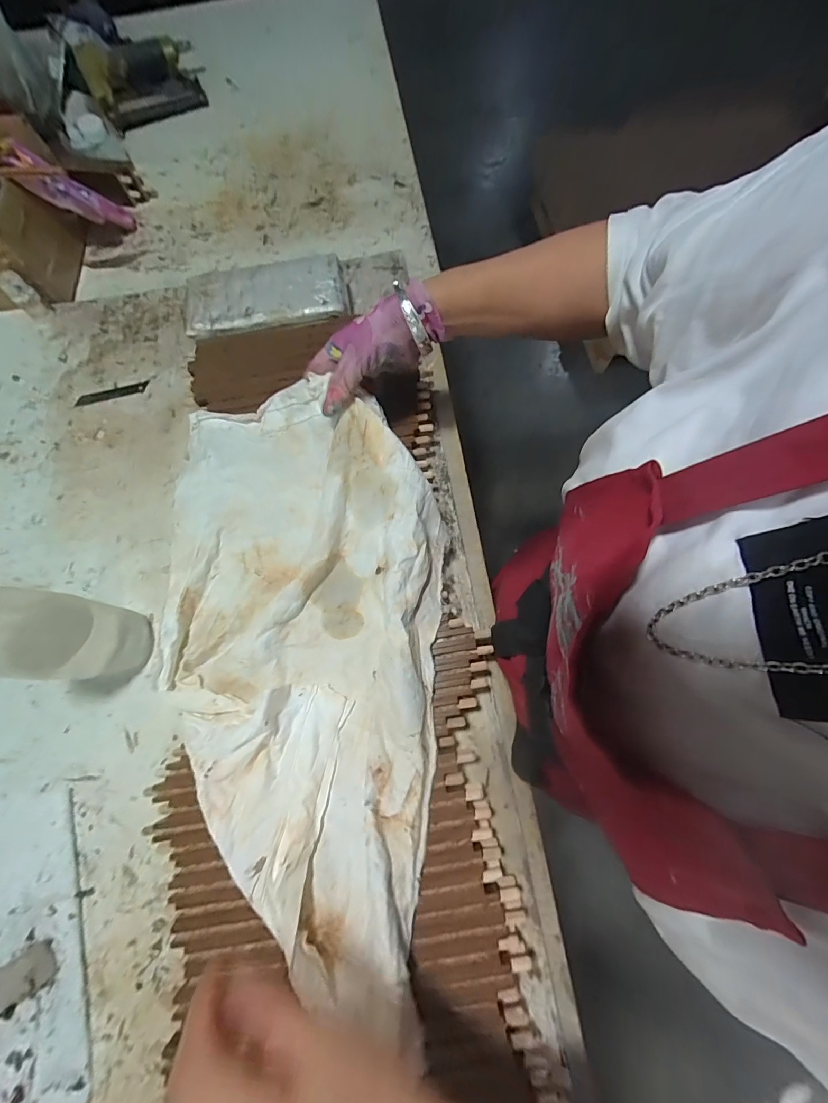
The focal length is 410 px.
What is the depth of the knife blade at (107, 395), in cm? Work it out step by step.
Opposite edges: (75, 402), (148, 386)
Real span ≈ 10.4 cm
Span in pixels = √((148 − 75)² + (402 − 386)²) = 75 px
Depth = focal length × real span ÷ span in pixels = 410 × 10.4 ÷ 75 = 56.9 cm
